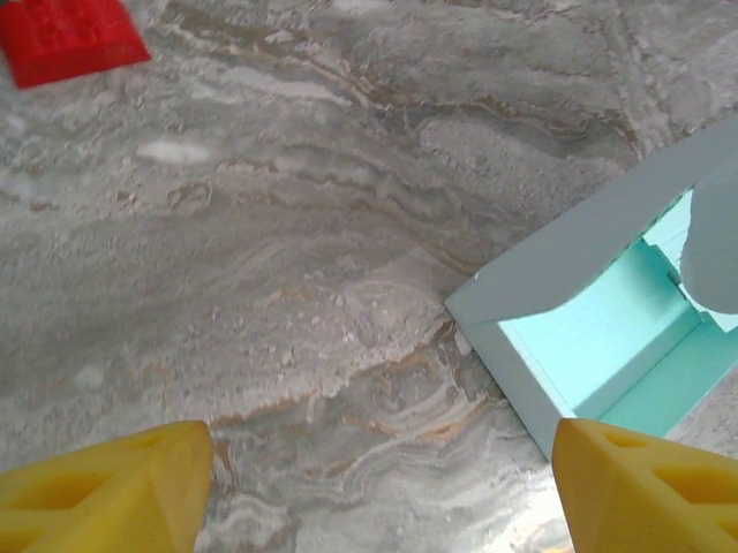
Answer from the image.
Question: Where, right or left, would the red plastic building brick at pixel (54, 40) be in a top-bottom flipped copy of the picture?
Answer: Left

Question: Which side of the red plastic building brick at pixel (54, 40) would you tap to send it away from the middle of the picture, right or left?
Answer: Right

